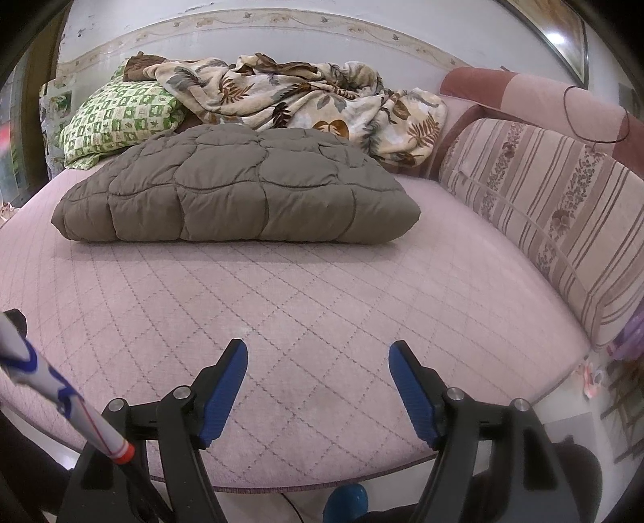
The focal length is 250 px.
- Roughly how far is point (441, 245) from point (351, 398) in the actual scene?
- 31.2 centimeters
- How far back from the lens is point (281, 310)?
- 22.6 centimeters
- What is the Euclidean distance between point (517, 197) and point (281, 310)?
- 61.8 centimeters
- Point (293, 316) closer than point (517, 197)?
- yes
- Point (441, 245) nearer to the lens than point (380, 128)?
- yes
- i need the depth for point (351, 398)
- 17.2 centimeters
- What is the depth value of point (303, 324)?
- 21.8 centimeters
